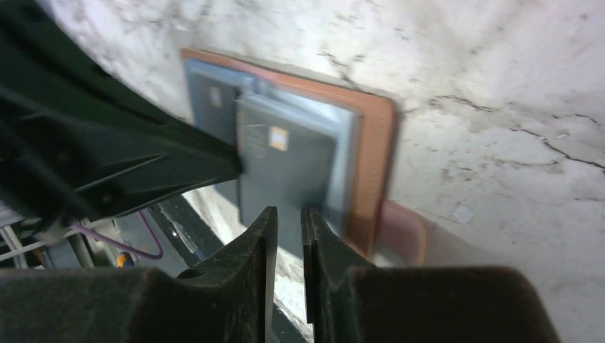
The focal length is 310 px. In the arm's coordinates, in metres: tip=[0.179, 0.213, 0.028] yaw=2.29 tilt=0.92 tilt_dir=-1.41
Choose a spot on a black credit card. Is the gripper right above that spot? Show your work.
Black credit card: at (286, 151)
Going straight down, the gripper lands at: (296, 208)
Error right in the picture ≈ -0.005 m
Error up in the picture ≈ 0.027 m
Picture right, in the arm's axes = (cos(yaw), sin(yaw)) = (cos(2.29), sin(2.29)) = (-0.659, 0.752)
Picture up, in the arm's axes = (-sin(yaw), cos(yaw)) = (-0.752, -0.659)
Move = error right × picture right + error up × picture up = -0.005 × (-0.659, 0.752) + 0.027 × (-0.752, -0.659) = (-0.017, -0.022) m
New position = tip + move = (0.179, 0.213) + (-0.017, -0.022) = (0.162, 0.191) m
Distance to move = √((-0.017)² + (-0.022)²) = 0.028 m
Lined up (within 0.02 m)? 0.028 ≥ 0.02, so no
